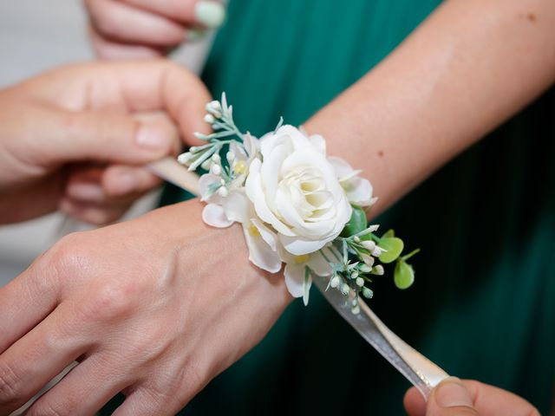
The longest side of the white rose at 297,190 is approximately 0.050 metres.
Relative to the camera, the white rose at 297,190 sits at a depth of 0.341 metres.
